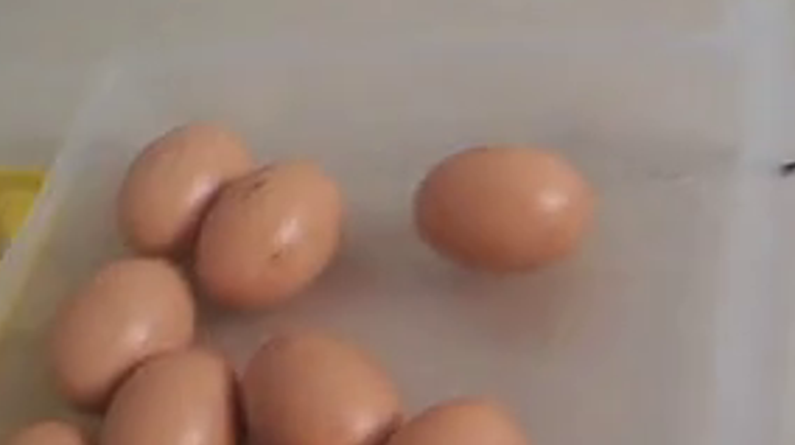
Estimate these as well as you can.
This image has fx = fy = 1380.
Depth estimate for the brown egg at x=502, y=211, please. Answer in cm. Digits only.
42.7
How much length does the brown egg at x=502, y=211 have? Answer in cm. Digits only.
5.7
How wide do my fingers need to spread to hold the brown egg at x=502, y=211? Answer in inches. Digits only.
1.5
